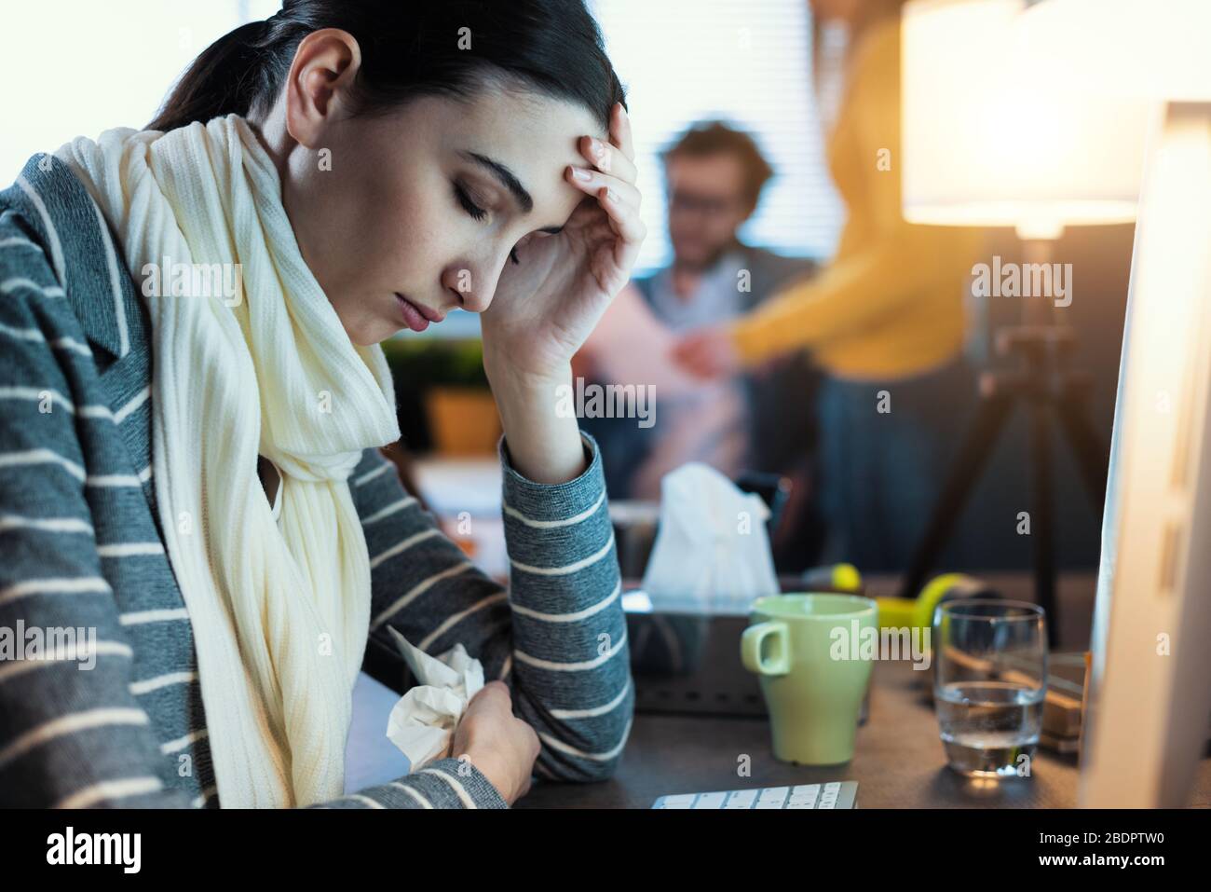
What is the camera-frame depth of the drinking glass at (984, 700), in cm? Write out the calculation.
Opposite edges: (990, 598), (990, 779)
Actual span across the view ≈ 13.7 cm
Span in the image = 779 − 598 = 181 px
Focal length ≈ 1160 px
Depth = focal length × actual span / span in the image = 1160 × 13.7 / 181 = 87.8 cm
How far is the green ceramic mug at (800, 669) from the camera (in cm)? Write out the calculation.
Opposite edges: (809, 593), (809, 766)
Actual span across the view ≈ 12.9 cm
Span in the image = 766 − 593 = 173 px
Depth = focal length × actual span / span in the image = 1160 × 12.9 / 173 = 86.5 cm
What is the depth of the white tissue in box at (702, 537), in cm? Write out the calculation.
Opposite edges: (708, 465), (708, 611)
Actual span across the view ≈ 13.3 cm
Span in the image = 611 − 465 = 146 px
Depth = focal length × actual span / span in the image = 1160 × 13.3 / 146 = 105.7 cm
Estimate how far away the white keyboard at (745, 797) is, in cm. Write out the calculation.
Opposite edges: (657, 798), (856, 797)
Actual span across the view ≈ 13.2 cm
Span in the image = √((856 − 657)² + (798 − 797)²) = 199 px
Depth = focal length × actual span / span in the image = 1160 × 13.2 / 199 = 76.9 cm
